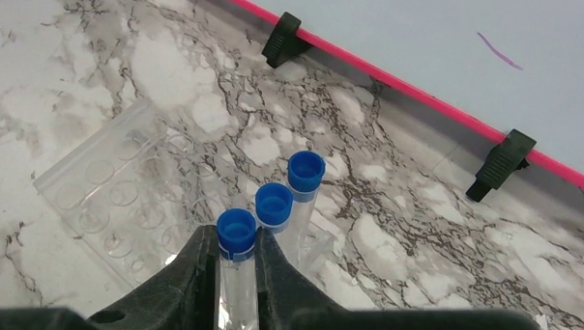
Q1. Tell me the distance from the camera to point (491, 20). (in m) Just the number.
A1. 0.233

Q2. Check whether the distance from the camera to point (21, 233) is below 0.4 meters. Answer yes or no.
A2. yes

Q3. I need to know if point (144, 57) is closer than 0.57 meters to the camera. Answer yes or no.
A3. yes

Q4. How far is point (220, 319) from where the picture was taken, in m? Just the number.
A4. 0.200

Q5. whether point (520, 86) is farther from the viewer than point (192, 246)
Answer yes or no.
A5. yes

Q6. How far back from the lens is point (474, 9), in m? Just the number.
A6. 0.236

